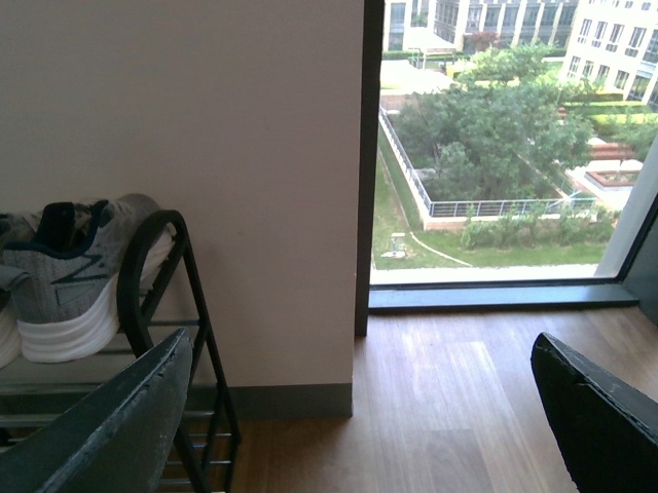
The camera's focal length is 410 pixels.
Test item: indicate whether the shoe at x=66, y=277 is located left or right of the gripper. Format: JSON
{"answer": "left"}
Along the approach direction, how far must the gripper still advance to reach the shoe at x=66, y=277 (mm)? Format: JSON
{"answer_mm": 211}
